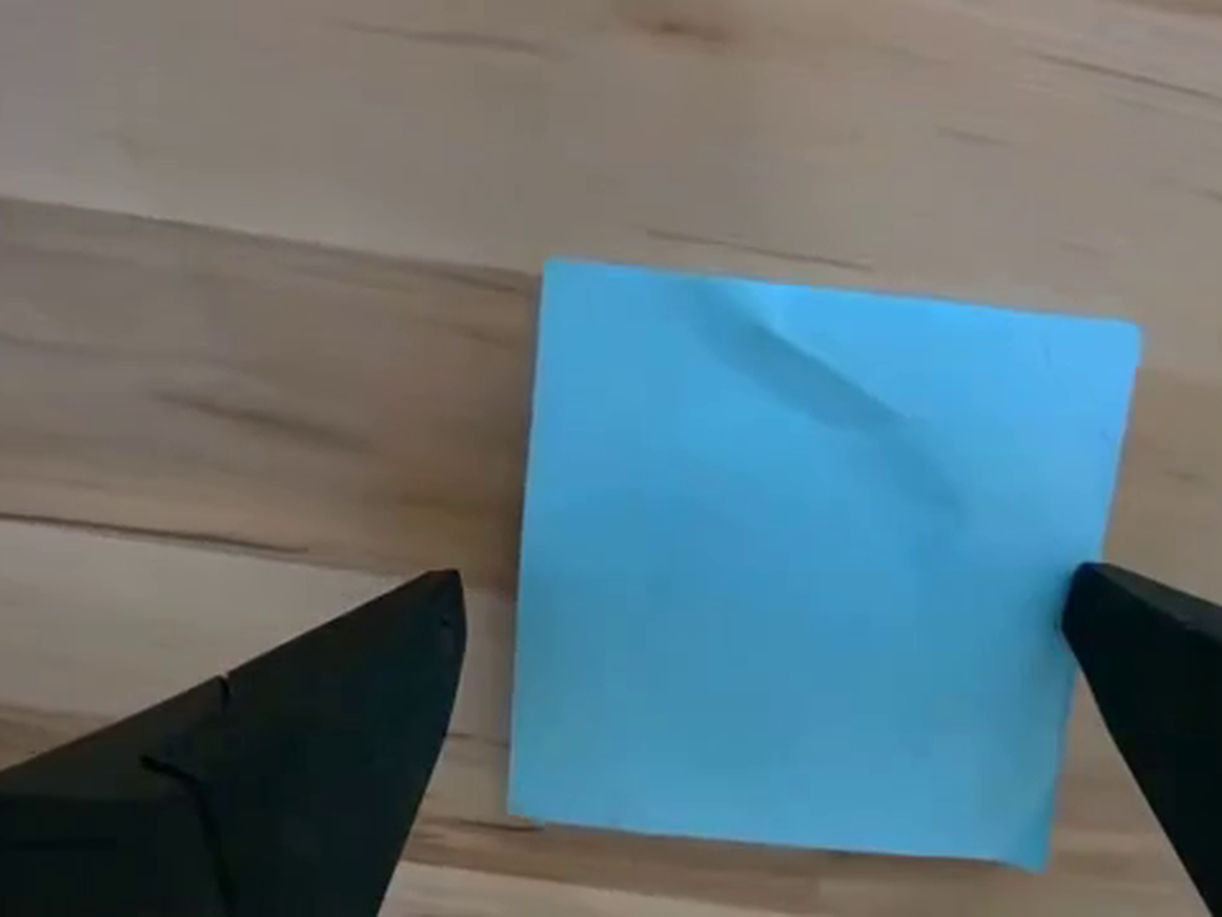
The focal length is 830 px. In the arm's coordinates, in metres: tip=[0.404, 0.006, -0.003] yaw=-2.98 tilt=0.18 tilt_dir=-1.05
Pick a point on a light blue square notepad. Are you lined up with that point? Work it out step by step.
Light blue square notepad: at (826, 454)
Where the gripper would land: (782, 604)
Error right in the image ≈ 0.005 m
Error up in the image ≈ 0.020 m
Image right, in the arm's axes = (cos(yaw), sin(yaw)) = (cos(-2.98), sin(-2.98)) = (-0.987, -0.161)
Image up, in the arm's axes = (-sin(yaw), cos(yaw)) = (0.161, -0.987)
Move = error right × image right + error up × image up = 0.005 × (-0.987, -0.161) + 0.020 × (0.161, -0.987) = (-0.002, -0.021) m
New position = tip + move = (0.404, 0.006) + (-0.002, -0.021) = (0.402, -0.015) m
Length of the move = √((-0.002)² + (-0.021)²) = 0.021 m
Lined up (within 0.02 m)? 0.021 ≥ 0.02, so no
